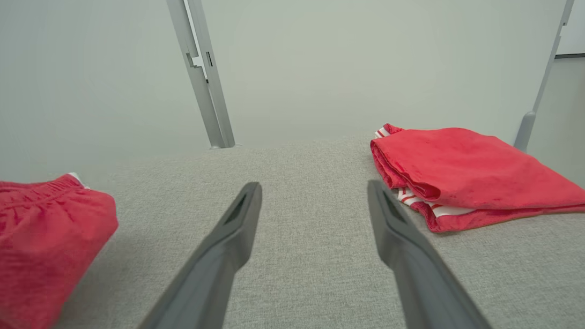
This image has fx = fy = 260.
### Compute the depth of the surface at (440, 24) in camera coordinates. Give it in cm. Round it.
67 centimeters

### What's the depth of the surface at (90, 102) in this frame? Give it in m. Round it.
0.76 meters

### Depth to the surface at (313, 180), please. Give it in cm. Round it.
35 centimeters

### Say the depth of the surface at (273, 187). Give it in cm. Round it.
34 centimeters

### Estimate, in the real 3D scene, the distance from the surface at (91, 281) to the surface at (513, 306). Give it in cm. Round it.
36 centimeters

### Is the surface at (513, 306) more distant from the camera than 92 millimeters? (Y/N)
Y

